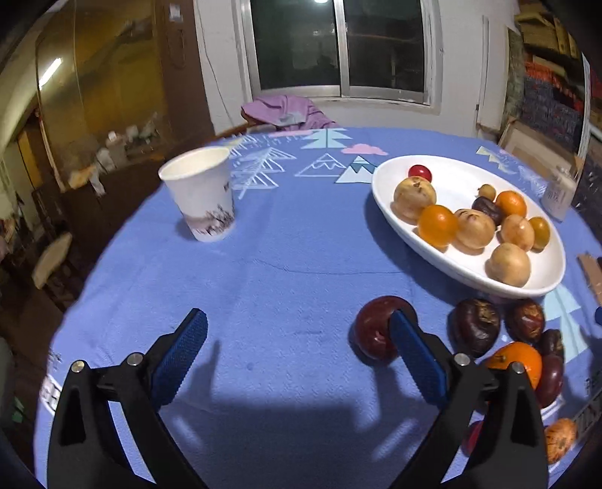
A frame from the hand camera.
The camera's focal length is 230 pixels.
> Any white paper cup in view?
yes
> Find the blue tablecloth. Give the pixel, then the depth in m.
<286, 271>, 0.195 meters
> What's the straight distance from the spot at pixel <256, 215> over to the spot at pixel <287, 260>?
0.084 meters
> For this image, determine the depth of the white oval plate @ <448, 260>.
0.135 meters
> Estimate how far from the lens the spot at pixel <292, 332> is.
0.152 meters
